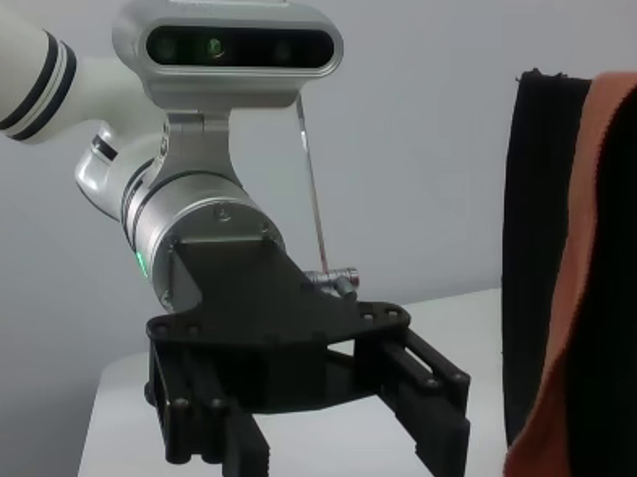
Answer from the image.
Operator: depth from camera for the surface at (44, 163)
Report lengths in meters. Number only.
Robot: 0.762
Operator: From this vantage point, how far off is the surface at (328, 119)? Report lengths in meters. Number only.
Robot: 0.792
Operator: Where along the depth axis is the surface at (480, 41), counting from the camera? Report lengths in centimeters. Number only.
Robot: 80.1
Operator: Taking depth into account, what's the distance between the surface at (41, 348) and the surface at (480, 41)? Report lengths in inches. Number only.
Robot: 17.1
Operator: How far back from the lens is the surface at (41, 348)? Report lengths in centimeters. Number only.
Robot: 79.0
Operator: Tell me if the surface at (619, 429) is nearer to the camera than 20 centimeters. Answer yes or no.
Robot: no
